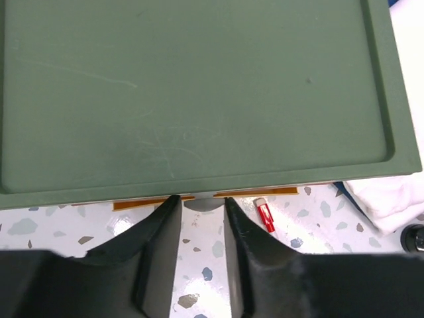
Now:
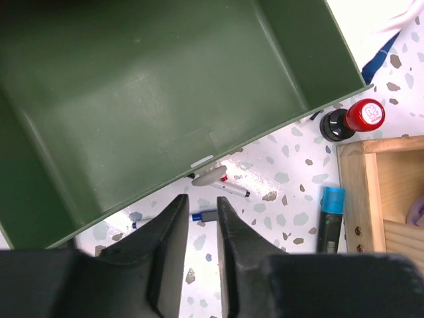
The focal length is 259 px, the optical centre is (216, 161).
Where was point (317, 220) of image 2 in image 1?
out of view
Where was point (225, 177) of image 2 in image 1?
hidden
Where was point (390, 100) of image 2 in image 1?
out of view
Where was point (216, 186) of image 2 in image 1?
hidden
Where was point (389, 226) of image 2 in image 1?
out of view
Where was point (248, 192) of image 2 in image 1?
hidden
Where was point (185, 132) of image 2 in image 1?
hidden
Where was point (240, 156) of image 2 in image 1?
hidden
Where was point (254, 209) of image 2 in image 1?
out of view
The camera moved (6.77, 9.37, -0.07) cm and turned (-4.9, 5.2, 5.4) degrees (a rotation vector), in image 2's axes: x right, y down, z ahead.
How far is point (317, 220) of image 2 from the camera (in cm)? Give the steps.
Same point in image 1: out of view, so can't triangulate
Depth ≈ 33.4 cm
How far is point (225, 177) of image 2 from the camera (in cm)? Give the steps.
Same point in image 1: hidden, so can't triangulate
Depth ≈ 32.0 cm
